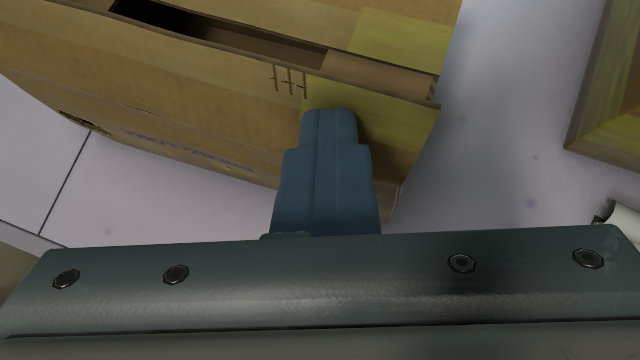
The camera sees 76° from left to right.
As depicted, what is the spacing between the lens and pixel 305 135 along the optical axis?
0.140m

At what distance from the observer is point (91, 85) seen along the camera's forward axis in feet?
0.677

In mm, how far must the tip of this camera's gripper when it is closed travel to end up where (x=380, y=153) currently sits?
26

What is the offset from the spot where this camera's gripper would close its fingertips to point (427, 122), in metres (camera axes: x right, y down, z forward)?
(0.035, -0.002, -0.013)

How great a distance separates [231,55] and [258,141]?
0.165 feet

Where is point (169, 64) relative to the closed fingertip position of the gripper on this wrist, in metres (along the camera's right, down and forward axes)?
(-0.067, -0.029, 0.009)

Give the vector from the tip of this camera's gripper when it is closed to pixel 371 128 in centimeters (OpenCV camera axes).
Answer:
(1.7, -0.1, 0.0)

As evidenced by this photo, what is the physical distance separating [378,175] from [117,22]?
12.5cm

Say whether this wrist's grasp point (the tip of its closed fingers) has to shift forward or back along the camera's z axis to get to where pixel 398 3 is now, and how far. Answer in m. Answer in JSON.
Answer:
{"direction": "forward", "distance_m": 0.049}

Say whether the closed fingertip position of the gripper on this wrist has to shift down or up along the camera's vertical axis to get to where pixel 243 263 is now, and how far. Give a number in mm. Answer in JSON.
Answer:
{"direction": "down", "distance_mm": 35}

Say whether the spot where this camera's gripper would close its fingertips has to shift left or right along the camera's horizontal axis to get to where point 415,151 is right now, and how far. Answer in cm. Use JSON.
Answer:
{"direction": "right", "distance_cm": 3.5}

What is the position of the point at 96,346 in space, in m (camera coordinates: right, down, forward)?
(-0.034, 0.025, 0.062)

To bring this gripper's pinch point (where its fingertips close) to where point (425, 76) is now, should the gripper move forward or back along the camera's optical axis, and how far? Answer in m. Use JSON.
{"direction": "forward", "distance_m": 0.043}

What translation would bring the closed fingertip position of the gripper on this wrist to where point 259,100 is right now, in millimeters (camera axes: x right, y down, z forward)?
(-29, -14, 8)

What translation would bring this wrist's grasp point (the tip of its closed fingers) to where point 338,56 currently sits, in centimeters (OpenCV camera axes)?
(0.6, -4.5, 5.0)

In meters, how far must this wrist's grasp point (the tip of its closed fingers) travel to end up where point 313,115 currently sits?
0.014

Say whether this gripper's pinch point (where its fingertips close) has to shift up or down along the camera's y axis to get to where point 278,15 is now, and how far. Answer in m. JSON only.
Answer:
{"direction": "up", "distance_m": 0.067}

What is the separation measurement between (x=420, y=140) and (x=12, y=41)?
198mm

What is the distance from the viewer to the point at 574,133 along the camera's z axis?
292mm

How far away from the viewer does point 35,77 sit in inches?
8.81
